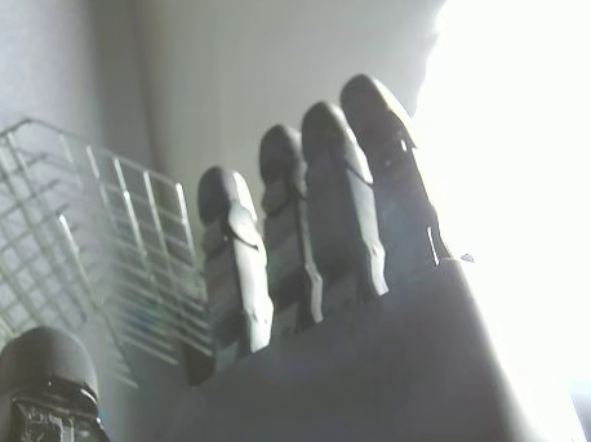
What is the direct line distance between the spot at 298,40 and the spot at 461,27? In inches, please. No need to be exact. 5in
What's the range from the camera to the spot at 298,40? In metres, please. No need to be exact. 0.37m
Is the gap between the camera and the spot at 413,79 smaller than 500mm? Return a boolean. true
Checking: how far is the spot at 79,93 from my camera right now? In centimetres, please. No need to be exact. 36cm
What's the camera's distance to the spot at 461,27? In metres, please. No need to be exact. 0.33m
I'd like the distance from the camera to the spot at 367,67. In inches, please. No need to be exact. 14in
